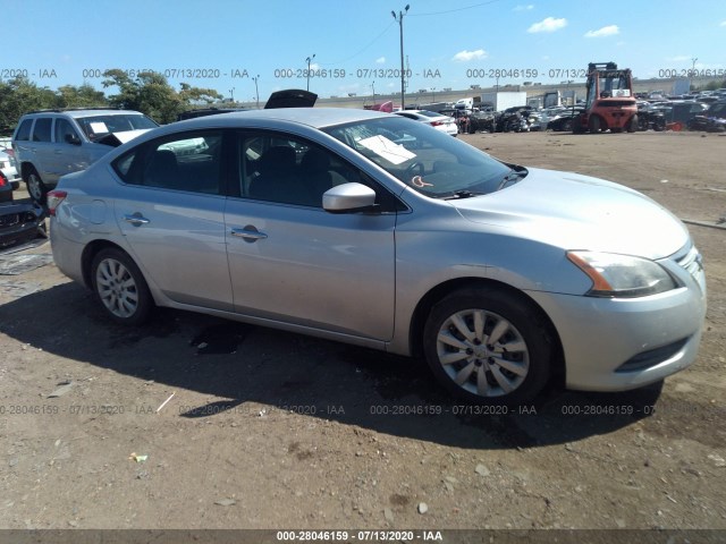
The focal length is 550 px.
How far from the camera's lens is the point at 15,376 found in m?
3.90

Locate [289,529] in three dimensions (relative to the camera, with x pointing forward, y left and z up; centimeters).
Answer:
(237, 32, -112)

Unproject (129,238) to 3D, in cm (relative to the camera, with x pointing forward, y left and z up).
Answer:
(424, 181, 26)

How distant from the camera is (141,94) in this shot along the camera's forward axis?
33875 millimetres

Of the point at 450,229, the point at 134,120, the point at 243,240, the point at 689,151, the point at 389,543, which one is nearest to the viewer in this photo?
the point at 389,543

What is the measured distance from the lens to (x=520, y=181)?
149 inches

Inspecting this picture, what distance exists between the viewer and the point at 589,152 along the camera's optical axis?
17844 mm

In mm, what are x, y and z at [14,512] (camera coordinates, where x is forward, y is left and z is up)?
(2576, 1641, -1134)

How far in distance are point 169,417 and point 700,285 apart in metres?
3.10

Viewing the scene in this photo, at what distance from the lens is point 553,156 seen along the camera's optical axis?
16.6 m

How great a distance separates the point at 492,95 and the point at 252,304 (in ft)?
254

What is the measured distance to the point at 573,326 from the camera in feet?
9.02

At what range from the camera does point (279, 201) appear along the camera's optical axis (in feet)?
11.8

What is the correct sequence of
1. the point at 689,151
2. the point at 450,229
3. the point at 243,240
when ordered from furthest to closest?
the point at 689,151 > the point at 243,240 > the point at 450,229

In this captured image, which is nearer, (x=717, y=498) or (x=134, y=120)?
(x=717, y=498)

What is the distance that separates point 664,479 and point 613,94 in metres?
30.5

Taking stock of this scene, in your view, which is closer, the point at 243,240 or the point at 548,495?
the point at 548,495

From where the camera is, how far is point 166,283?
4.19 m

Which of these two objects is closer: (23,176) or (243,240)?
(243,240)

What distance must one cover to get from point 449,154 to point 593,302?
170cm

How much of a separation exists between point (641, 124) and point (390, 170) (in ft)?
106

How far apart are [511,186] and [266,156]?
1.66 meters

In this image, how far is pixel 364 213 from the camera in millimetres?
3256
